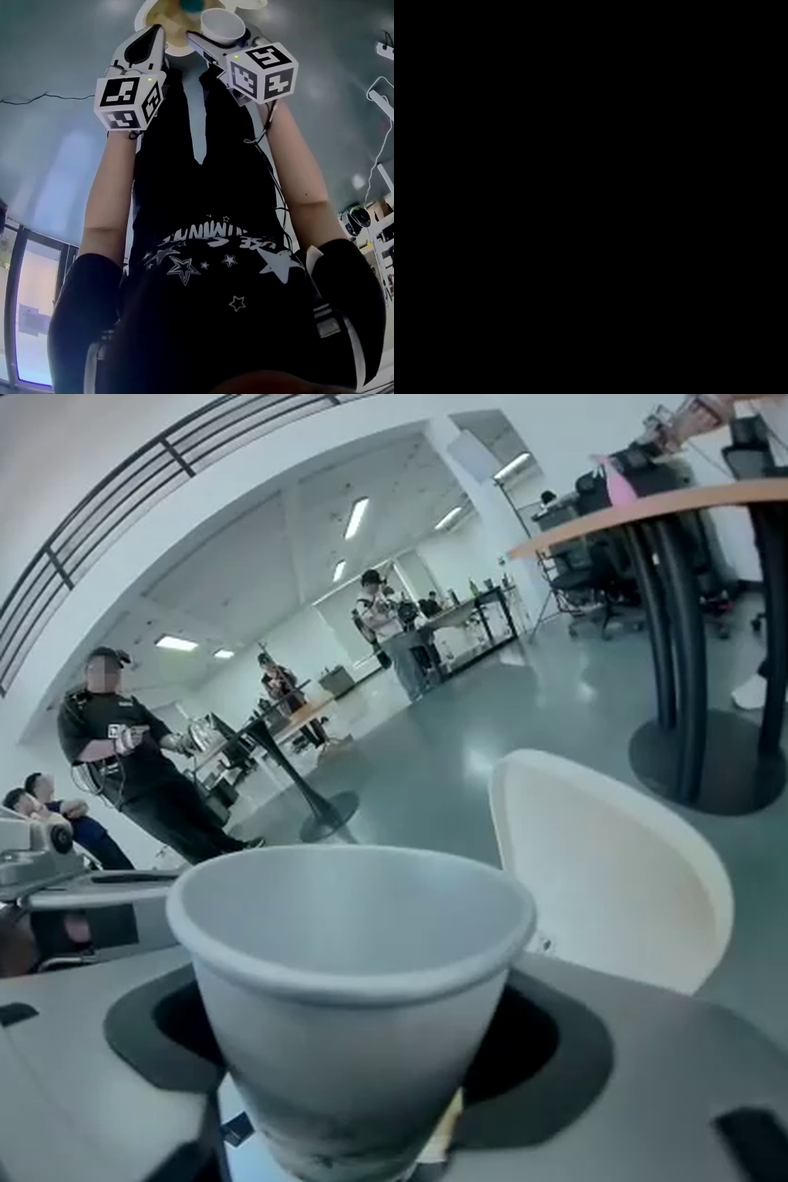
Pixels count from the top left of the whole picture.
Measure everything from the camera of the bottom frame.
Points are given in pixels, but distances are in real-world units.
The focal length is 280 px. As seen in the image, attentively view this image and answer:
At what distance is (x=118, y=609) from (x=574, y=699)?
3.526 meters

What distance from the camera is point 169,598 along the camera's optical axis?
93.80 inches

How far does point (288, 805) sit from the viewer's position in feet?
7.419

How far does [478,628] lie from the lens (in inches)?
114.22

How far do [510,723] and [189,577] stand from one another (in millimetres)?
3713

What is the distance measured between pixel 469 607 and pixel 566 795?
2912 mm

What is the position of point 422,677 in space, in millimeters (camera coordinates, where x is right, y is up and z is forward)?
(339, 1238, 3082)

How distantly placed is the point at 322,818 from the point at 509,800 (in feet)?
5.292

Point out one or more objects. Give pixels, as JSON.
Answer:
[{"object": "tall round table", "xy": [692, 613]}, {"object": "white paper cup", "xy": [350, 975]}]

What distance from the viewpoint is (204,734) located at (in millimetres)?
1323

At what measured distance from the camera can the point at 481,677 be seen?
7.441 feet

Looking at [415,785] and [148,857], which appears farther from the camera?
[148,857]

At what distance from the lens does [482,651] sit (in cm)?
267.7

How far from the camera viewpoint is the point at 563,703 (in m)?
1.355

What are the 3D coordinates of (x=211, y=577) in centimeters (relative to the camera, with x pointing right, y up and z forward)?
(-219.4, 274.1, 268.3)

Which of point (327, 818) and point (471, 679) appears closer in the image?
point (327, 818)

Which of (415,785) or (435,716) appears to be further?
(435,716)

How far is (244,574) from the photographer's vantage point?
10.246 feet
